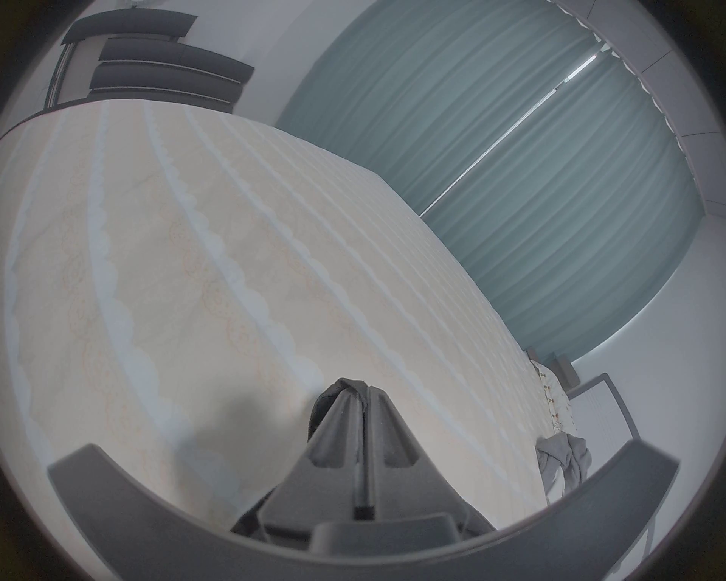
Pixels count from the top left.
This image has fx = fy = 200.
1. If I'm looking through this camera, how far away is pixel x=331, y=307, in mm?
168 mm
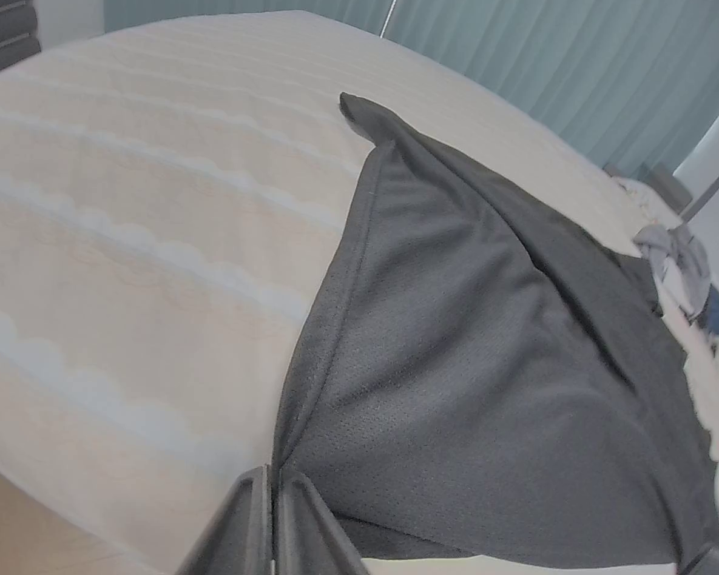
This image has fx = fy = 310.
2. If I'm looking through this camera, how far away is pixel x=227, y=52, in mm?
366 mm
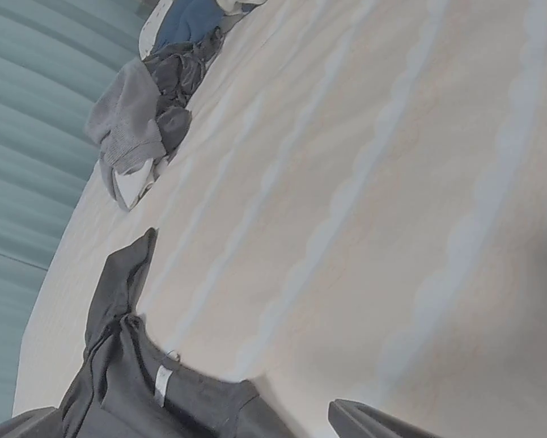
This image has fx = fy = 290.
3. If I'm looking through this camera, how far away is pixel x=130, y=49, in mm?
1365 mm
